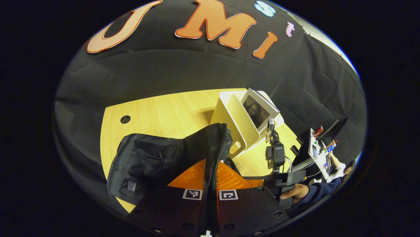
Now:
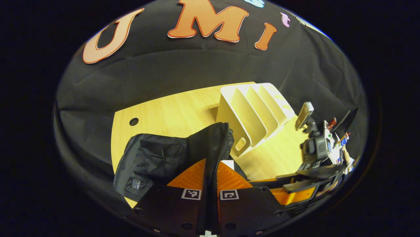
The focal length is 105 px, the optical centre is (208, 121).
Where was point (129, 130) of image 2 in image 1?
[120, 128]
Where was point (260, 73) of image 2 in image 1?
[253, 80]
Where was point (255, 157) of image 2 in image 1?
[246, 160]
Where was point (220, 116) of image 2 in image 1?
[216, 119]
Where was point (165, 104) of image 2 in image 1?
[158, 104]
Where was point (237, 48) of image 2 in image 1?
[236, 54]
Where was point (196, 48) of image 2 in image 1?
[198, 50]
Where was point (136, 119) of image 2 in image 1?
[128, 117]
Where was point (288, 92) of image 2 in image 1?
[278, 100]
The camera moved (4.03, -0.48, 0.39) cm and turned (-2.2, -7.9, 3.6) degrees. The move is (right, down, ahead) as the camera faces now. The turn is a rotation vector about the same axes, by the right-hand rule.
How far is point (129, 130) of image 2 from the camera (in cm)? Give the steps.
Same point in image 1: (120, 128)
Lens distortion: too large to triangulate
Estimated depth ≈ 42.0 cm
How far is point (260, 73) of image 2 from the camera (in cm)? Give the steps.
Same point in image 1: (253, 80)
Lens distortion: too large to triangulate
Estimated depth ≈ 77.1 cm
